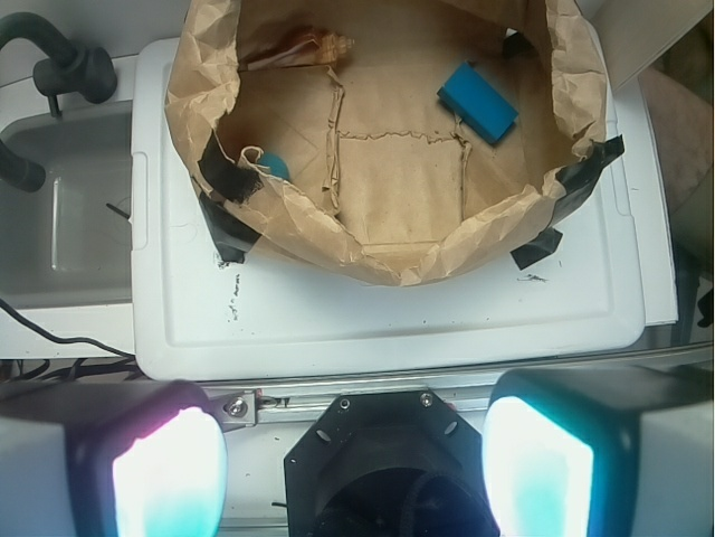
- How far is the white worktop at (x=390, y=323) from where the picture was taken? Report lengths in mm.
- 303 millimetres, roughly.
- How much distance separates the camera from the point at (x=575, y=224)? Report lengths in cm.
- I'd estimate 30.8 centimetres.
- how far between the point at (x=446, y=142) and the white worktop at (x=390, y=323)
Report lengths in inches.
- Looks like 6.2 inches.
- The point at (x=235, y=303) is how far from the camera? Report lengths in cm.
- Approximately 31.2 centimetres.
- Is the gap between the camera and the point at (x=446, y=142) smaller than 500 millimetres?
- yes
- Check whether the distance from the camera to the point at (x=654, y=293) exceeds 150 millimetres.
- yes
